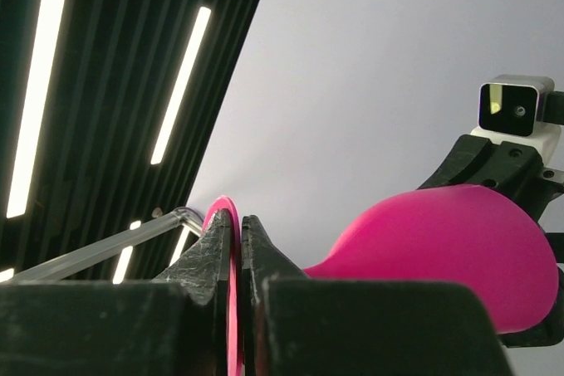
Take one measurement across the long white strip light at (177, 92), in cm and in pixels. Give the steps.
Real size ≈ 109.2 cm
Endpoints: (154, 163), (206, 7)
Size in the image = √((206 − 154)² + (163 − 7)²) = 164 px
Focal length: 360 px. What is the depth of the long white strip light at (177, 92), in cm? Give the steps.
Distance from the camera = focal length × real size / size in the image = 360 × 109.2 / 164 = 239.7 cm
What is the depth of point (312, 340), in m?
0.031
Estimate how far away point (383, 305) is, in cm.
3.3
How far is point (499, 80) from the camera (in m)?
0.288
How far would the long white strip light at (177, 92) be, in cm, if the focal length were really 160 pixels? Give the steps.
Distance from the camera = focal length × real size / size in the image = 160 × 109.2 / 164 = 106.5 cm
